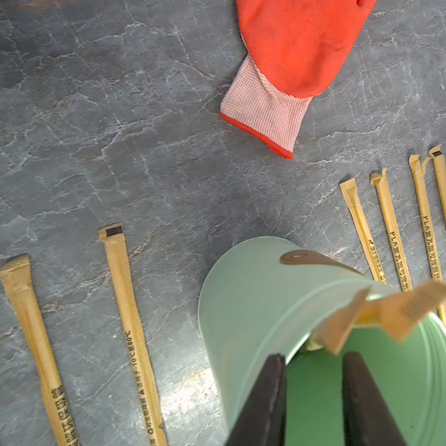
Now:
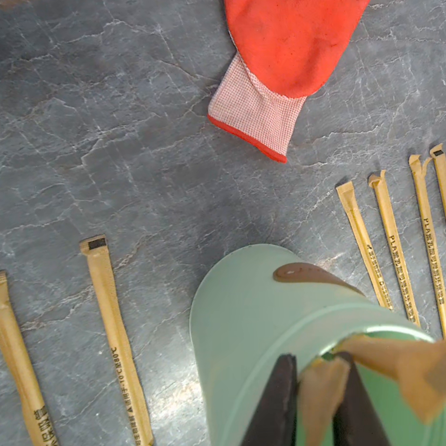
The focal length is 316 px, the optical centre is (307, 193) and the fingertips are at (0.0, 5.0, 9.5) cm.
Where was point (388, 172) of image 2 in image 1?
[389, 170]
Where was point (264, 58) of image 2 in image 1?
[273, 60]
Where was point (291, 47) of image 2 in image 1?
[299, 50]
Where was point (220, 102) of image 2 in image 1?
[231, 100]
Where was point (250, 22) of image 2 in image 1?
[260, 26]
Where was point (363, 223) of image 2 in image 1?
[365, 219]
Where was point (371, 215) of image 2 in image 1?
[372, 212]
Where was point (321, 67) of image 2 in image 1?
[326, 70]
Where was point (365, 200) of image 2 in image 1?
[367, 197]
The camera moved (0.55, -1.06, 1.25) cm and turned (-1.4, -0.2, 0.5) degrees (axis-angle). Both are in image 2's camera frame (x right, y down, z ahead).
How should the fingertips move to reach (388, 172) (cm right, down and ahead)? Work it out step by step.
Same point in image 1: (389, 170)
Lens distortion: small, but non-square pixels can throw off triangulation
Estimated depth ≈ 30.7 cm
Right of the camera = (x - centre x) × depth / focal length = (388 - 307) × 30.7 / 316 = 7.9 cm
Down from the camera = (y - centre y) × depth / focal length = (172 - 193) × 30.7 / 316 = -2.0 cm
From the fingertips = (right, down, depth) - fingertips = (7.9, -2.0, 30.7) - (0.0, 5.0, 9.5) = (7.9, -7.0, 21.2) cm
If I closed now, would that point be between the fingertips? no
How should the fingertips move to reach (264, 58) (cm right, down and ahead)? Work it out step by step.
Same point in image 1: (273, 60)
Lens distortion: small
With the camera's turn undone = (273, 60) rotated by (1.4, 0.2, -0.5) degrees = (273, 51)
Shift in x = 273 - 264 = 9 px, too small to triangulate
Estimated depth ≈ 24.3 cm
Right of the camera ≈ -3.3 cm
Down from the camera ≈ -9.7 cm
From the fingertips = (right, down, depth) - fingertips = (-3.3, -9.7, 24.3) - (0.0, 5.0, 9.5) = (-3.3, -14.7, 14.8) cm
If I closed now, would that point be between the fingertips? no
